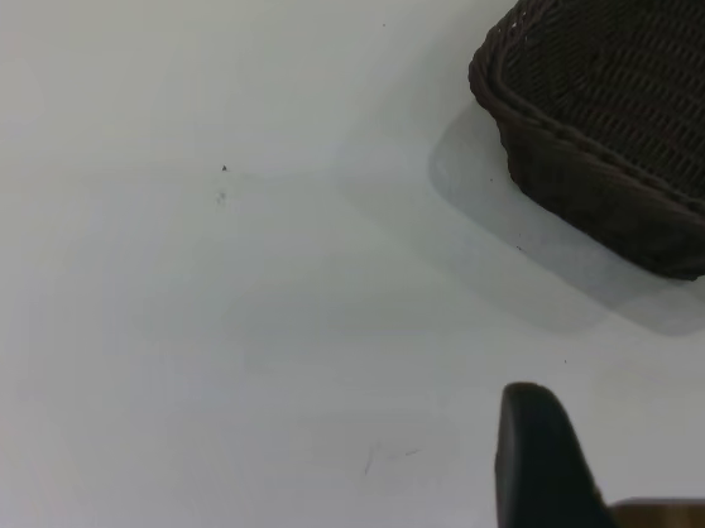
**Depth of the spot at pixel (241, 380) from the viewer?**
About 441 mm

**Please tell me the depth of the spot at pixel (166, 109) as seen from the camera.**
About 520 mm

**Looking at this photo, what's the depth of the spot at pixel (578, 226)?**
About 484 mm

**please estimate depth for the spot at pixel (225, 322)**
About 455 mm

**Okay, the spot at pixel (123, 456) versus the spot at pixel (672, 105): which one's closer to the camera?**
The spot at pixel (123, 456)

